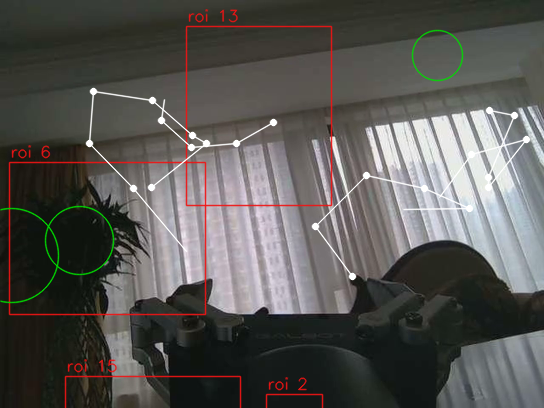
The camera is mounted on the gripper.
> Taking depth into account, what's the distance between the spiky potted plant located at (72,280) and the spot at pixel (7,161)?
~143 centimetres
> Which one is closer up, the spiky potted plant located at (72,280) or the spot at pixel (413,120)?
the spiky potted plant located at (72,280)
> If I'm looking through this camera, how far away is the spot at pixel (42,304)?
~220 centimetres
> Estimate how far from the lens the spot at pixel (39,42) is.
~179 centimetres
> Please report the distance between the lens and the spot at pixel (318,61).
~201 centimetres
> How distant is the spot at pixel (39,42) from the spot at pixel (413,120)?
~266 centimetres
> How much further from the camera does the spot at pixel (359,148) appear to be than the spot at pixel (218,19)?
~89 centimetres
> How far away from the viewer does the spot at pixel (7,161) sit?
~243 centimetres
